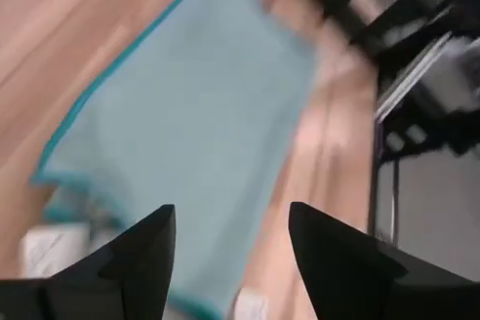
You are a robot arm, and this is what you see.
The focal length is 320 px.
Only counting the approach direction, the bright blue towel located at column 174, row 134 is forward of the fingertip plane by 0.171 meters.
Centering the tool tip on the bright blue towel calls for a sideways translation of 0.035 meters left.
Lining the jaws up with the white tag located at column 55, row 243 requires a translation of 0.101 meters left and 0.058 meters down.
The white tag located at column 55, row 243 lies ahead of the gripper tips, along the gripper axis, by 0.069 meters.
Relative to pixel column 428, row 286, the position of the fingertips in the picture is higher.
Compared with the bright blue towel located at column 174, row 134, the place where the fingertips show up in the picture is lower.
